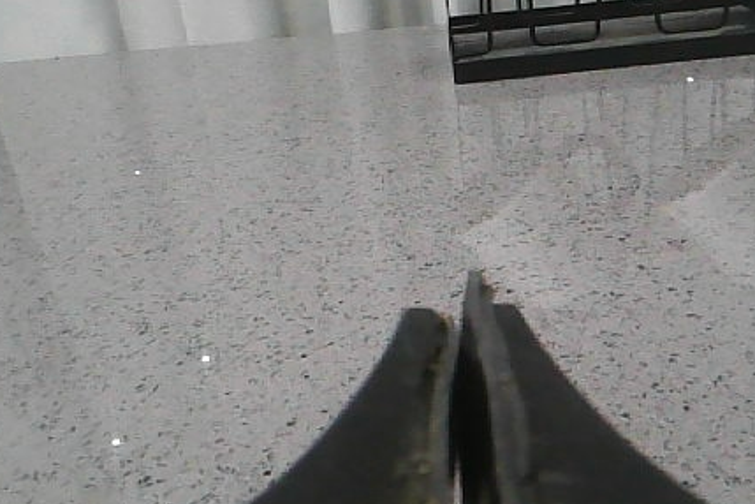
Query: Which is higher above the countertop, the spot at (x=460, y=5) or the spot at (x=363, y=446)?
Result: The spot at (x=363, y=446) is higher.
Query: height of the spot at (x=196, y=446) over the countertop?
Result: Its height is 0.0 centimeters.
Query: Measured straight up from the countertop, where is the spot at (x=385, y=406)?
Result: It's 10.4 centimeters up.
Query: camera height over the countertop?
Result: It's 16.1 centimeters up.
